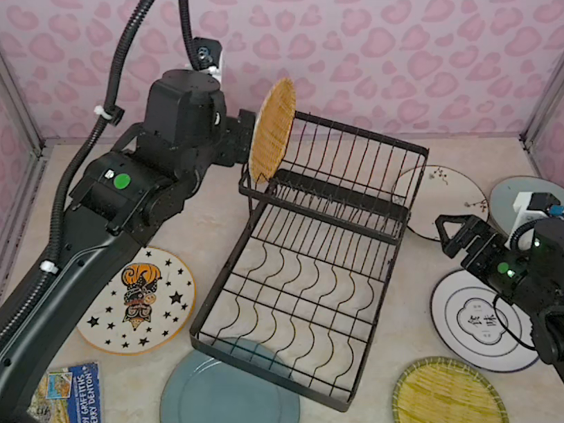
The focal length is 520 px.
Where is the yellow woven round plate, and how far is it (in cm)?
(452, 418), 82.3 cm
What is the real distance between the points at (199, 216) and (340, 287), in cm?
32.7
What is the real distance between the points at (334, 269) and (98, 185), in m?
0.610
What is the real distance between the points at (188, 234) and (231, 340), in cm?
25.5
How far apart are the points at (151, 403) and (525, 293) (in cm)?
58.8
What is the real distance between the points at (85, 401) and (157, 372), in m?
0.123
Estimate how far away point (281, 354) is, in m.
0.891
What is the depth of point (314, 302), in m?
0.938
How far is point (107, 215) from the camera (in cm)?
45.0
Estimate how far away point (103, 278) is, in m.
0.463
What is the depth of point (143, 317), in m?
0.936
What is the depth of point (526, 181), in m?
1.128
